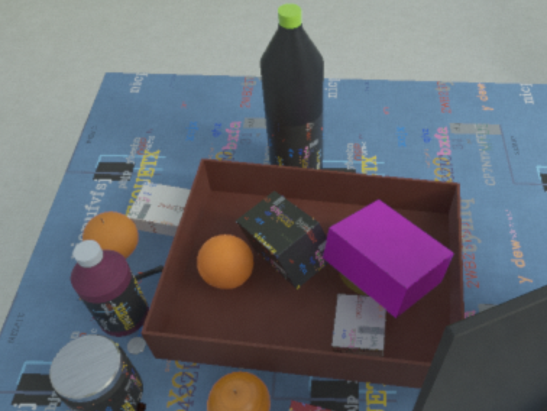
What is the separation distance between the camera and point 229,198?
0.931 meters

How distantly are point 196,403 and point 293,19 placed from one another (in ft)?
1.642

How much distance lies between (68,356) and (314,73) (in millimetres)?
464

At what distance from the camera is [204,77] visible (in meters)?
1.134

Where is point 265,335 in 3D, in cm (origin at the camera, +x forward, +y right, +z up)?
(77.3, -1.1, -17.8)

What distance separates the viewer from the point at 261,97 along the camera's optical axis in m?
1.088

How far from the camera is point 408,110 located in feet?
3.426

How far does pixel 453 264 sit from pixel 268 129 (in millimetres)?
338

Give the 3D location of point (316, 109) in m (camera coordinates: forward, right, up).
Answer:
(0.802, 0.061, 0.137)

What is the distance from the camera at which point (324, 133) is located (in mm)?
1018

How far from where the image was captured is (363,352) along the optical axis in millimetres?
728

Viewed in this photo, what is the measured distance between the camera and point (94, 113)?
1.083 m

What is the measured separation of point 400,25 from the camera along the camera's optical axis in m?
2.432

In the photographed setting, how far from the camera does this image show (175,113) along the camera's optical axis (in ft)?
3.517

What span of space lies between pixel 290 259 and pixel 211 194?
0.255m

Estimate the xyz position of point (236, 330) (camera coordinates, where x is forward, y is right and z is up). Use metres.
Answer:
(0.780, -0.050, -0.173)
